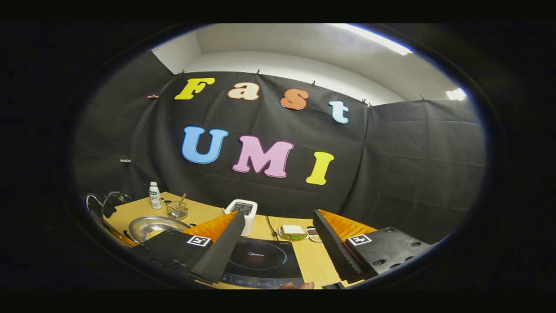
From the camera's viewpoint, the farther of the point at (388, 169) and the point at (210, 241) is the point at (388, 169).
Looking through the camera, the point at (278, 168) is about 0.853 metres away.
When the point at (330, 225) and the point at (379, 162) are compared by camera distance, the farther is the point at (379, 162).
